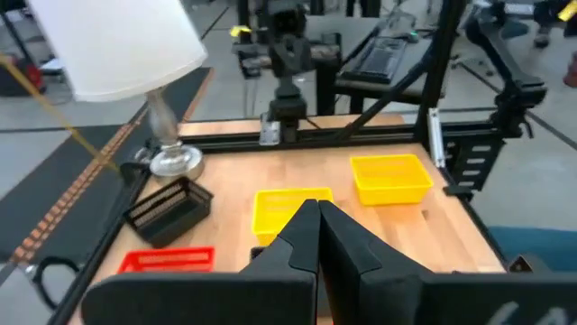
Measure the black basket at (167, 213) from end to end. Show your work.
True span ≈ 14.8 cm
Opposite edges: (138, 234), (201, 188)
Span in the image = √((201 − 138)² + (234 − 188)²) = 78 px
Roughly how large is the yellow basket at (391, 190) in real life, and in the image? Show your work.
True span ≈ 15.8 cm
Opposite edges: (355, 181), (429, 177)
Span in the image = √((429 − 355)² + (181 − 177)²) = 74 px
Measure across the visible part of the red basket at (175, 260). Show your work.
True span ≈ 14.7 cm
Opposite edges: (122, 261), (212, 259)
Span in the image = √((212 − 122)² + (261 − 259)²) = 90 px
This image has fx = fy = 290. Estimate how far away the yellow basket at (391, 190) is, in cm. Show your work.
Distance from the camera = focal length × true span / span in the image = 290 × 15.8 / 74 = 61.9 cm
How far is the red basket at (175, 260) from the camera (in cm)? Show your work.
Distance from the camera = focal length × true span / span in the image = 290 × 14.7 / 90 = 47.4 cm
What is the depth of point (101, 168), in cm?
216.7
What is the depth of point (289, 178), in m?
0.71
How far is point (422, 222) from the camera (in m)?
0.58
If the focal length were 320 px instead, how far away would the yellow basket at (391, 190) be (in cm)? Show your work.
Distance from the camera = focal length × true span / span in the image = 320 × 15.8 / 74 = 68.3 cm
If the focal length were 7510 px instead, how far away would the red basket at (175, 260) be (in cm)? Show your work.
Distance from the camera = focal length × true span / span in the image = 7510 × 14.7 / 90 = 1226.6 cm
